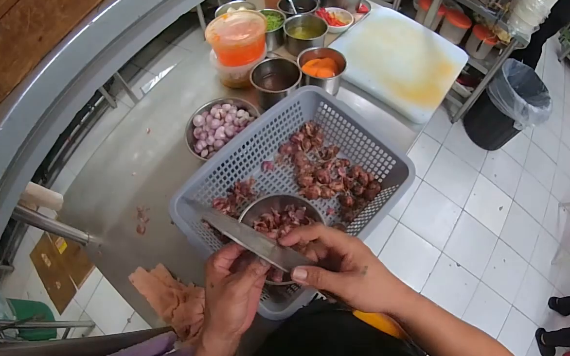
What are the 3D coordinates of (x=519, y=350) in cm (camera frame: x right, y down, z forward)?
(130.5, 89.3, 105.1)

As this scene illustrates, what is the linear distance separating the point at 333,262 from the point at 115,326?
4.767ft

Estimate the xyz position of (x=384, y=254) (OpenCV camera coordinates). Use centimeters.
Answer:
(49.4, 37.0, 138.6)

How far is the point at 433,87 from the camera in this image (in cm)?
73.2

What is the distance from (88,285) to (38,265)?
47.2 centimetres

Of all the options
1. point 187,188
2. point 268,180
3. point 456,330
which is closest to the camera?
point 456,330

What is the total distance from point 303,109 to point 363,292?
18.08 inches

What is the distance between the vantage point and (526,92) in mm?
1233

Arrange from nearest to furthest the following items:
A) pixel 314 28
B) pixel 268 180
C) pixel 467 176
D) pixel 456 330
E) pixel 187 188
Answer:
1. pixel 456 330
2. pixel 187 188
3. pixel 268 180
4. pixel 314 28
5. pixel 467 176

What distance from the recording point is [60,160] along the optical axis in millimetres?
1535

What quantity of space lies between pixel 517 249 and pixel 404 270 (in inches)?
29.40

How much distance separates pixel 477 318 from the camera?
1196 mm

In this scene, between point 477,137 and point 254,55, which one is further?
point 477,137

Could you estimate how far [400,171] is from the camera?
0.562m

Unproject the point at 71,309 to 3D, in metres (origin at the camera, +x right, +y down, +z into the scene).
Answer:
(-1.251, 0.664, 1.260)

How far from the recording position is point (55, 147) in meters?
1.399

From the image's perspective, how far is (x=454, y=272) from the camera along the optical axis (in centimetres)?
131.4

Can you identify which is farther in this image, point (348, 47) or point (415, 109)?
point (348, 47)

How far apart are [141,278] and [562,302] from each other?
6.874 ft

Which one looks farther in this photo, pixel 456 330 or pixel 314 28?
pixel 314 28

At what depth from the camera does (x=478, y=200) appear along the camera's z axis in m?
1.441

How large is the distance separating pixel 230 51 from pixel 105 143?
0.416 metres

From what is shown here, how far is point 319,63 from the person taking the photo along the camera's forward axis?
0.729 meters
